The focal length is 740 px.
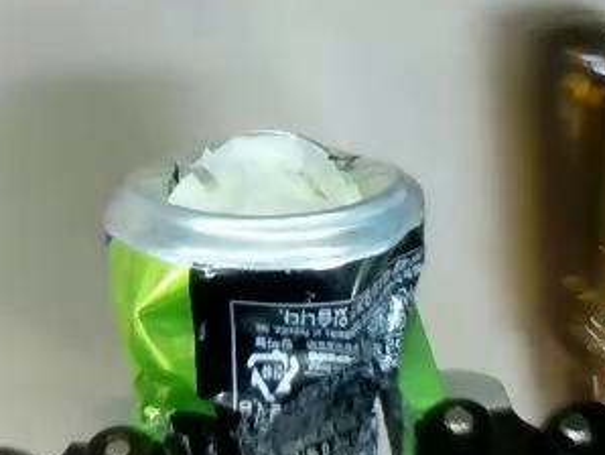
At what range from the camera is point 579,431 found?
0.10 m

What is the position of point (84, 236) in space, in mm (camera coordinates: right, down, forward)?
(-64, 3, 211)

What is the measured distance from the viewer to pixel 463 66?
9.32 inches

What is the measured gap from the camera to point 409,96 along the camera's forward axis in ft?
0.76

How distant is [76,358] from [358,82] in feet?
0.40

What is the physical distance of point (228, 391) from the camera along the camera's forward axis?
0.12m

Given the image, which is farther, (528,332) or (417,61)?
(528,332)

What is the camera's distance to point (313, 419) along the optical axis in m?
0.12

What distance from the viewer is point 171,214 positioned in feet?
0.37

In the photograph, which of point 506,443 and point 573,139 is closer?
point 506,443

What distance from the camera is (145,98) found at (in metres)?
0.21

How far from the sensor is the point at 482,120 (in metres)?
0.24

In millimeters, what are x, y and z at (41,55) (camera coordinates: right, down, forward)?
(-73, -47, 193)

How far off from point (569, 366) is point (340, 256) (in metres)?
0.19

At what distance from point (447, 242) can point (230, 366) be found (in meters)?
0.15

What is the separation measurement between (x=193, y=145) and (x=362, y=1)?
0.07 metres

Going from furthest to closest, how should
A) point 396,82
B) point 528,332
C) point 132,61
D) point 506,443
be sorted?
point 528,332 > point 396,82 > point 132,61 > point 506,443
